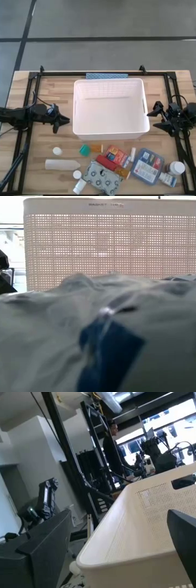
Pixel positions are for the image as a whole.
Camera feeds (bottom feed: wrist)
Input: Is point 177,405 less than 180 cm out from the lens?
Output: No
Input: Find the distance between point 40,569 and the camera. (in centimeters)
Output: The depth is 6.7 cm.
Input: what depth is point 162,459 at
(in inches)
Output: It's 22.8 in away.
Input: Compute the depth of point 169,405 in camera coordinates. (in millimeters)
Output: Looks like 3922 mm.
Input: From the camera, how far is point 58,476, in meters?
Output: Depth: 3.827 m.
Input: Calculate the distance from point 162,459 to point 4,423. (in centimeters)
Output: Around 447.5 cm.
